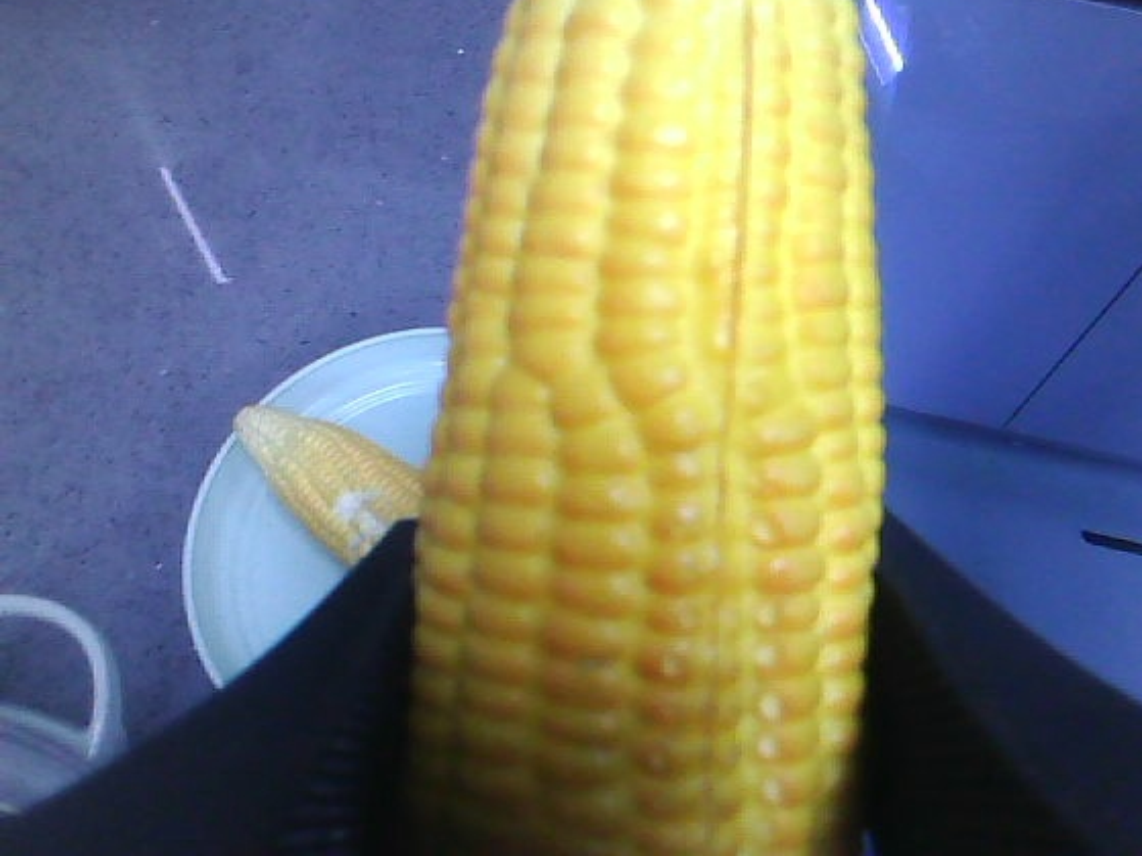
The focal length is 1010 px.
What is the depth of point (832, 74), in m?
0.095
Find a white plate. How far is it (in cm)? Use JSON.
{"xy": [256, 571], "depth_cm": 43.3}
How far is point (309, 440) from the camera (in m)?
0.436
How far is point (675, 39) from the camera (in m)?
0.086
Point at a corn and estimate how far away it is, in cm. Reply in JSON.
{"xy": [656, 477], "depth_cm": 8.5}
